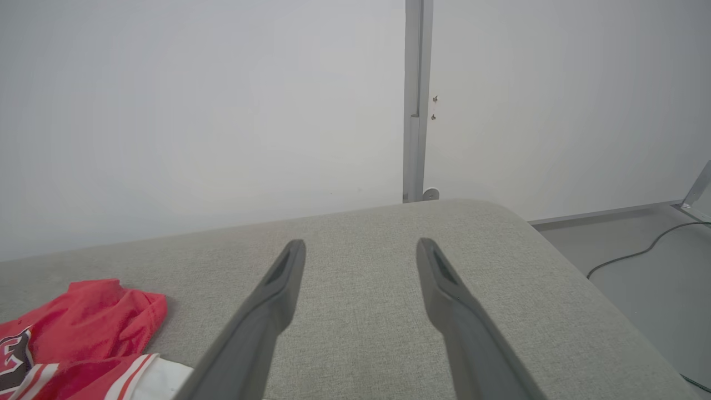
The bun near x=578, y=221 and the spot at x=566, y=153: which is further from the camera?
The camera can't see the bun from here.
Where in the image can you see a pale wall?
x=195, y=111
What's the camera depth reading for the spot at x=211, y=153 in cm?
51.8 cm
